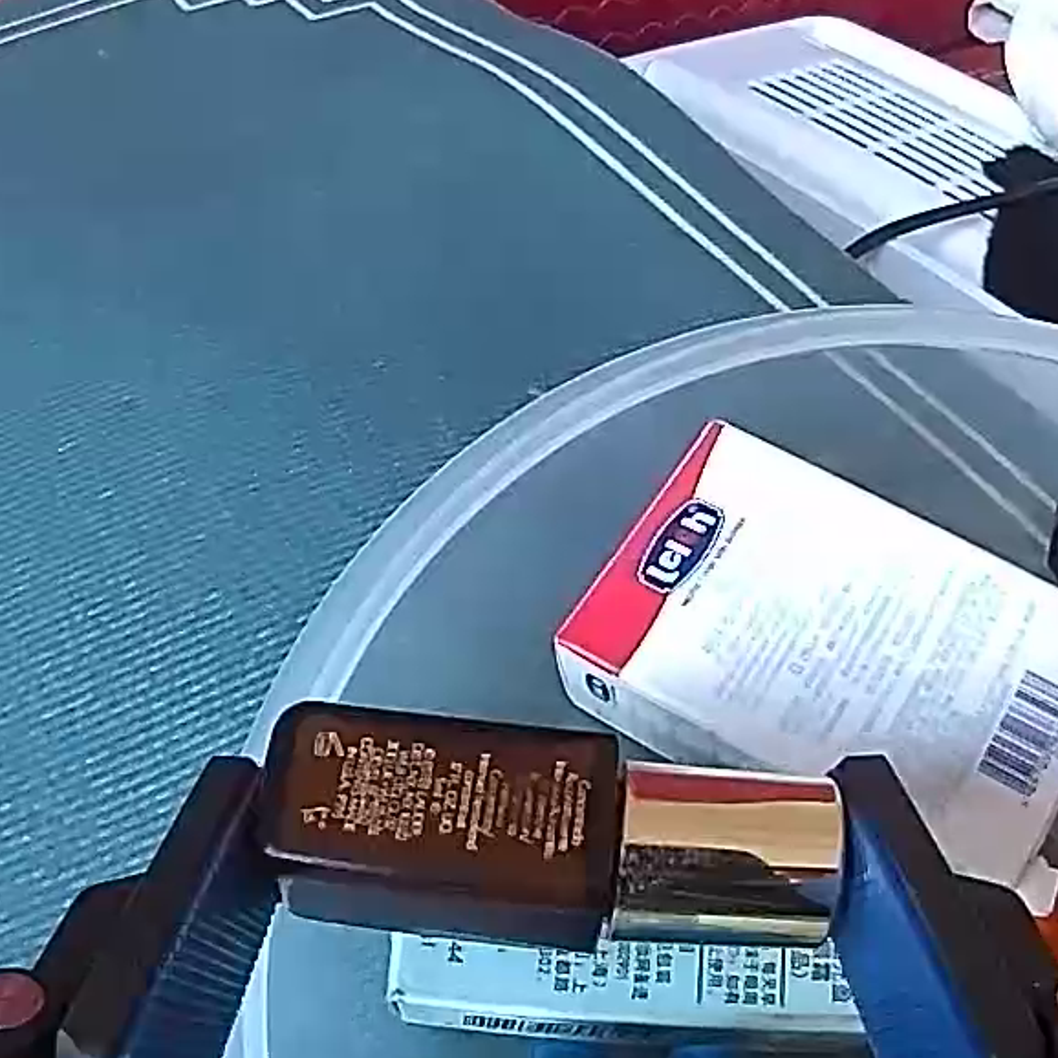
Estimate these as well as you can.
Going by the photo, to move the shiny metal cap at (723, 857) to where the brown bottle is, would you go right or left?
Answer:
left
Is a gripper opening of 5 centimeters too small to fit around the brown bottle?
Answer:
No
